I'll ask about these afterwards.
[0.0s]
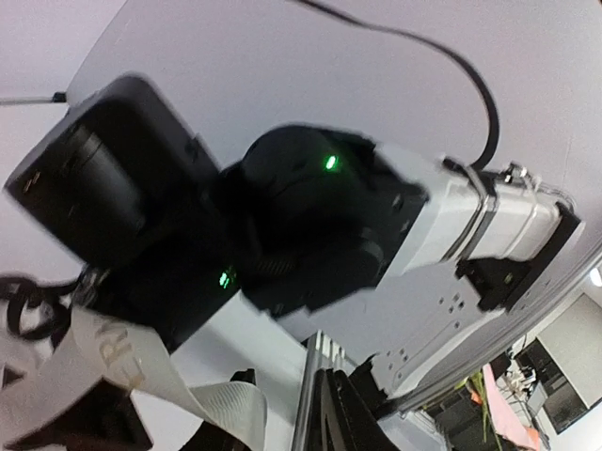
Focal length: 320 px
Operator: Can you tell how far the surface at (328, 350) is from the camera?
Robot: 62cm
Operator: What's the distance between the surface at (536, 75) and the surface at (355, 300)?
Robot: 55cm
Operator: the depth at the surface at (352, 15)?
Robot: 45cm
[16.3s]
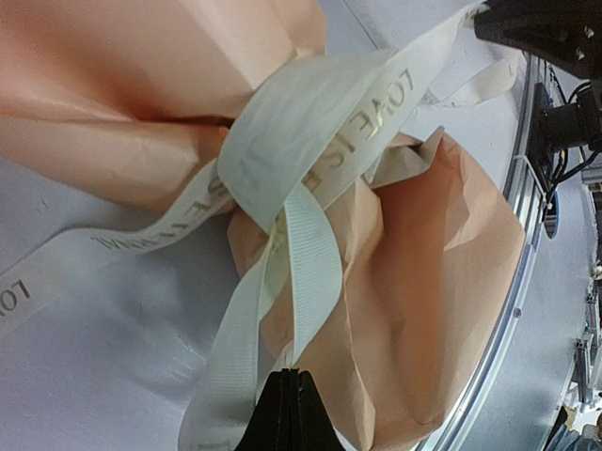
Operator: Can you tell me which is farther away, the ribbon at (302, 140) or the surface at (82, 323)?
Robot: The surface at (82, 323)
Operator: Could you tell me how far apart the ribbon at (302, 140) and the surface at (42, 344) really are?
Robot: 15cm
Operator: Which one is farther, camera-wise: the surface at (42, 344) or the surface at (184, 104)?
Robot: The surface at (42, 344)
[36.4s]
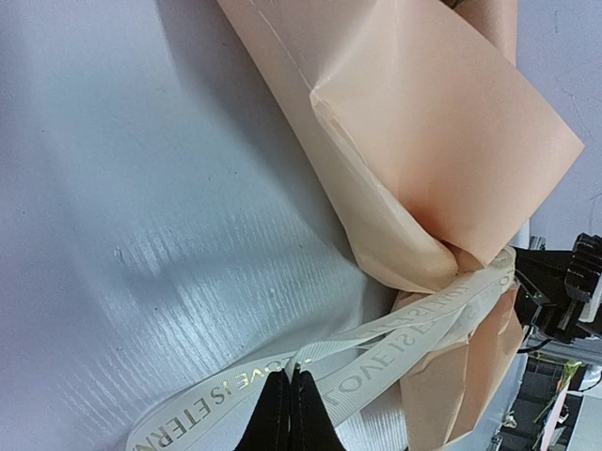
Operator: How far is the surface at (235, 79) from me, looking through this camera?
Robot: 14cm
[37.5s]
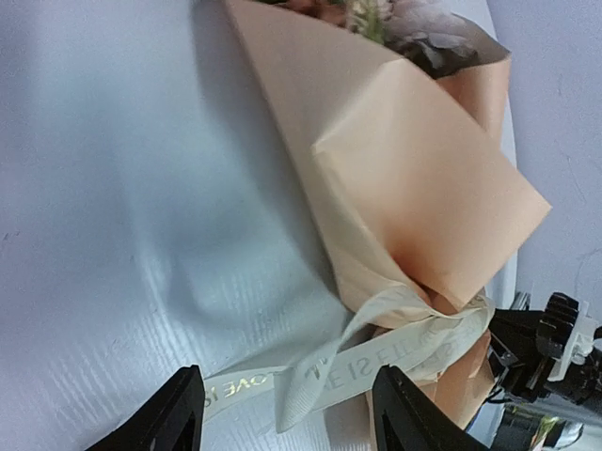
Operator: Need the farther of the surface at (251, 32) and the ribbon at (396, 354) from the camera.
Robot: The ribbon at (396, 354)
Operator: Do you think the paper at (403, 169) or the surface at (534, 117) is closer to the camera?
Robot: The paper at (403, 169)
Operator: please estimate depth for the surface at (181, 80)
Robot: 14cm
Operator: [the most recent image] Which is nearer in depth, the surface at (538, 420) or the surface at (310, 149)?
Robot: The surface at (310, 149)
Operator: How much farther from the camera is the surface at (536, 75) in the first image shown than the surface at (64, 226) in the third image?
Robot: 32cm
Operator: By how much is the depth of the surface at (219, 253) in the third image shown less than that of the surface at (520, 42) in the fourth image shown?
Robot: 32cm
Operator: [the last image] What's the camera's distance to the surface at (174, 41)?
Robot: 13cm
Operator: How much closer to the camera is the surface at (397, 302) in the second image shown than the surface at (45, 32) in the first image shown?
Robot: 23cm
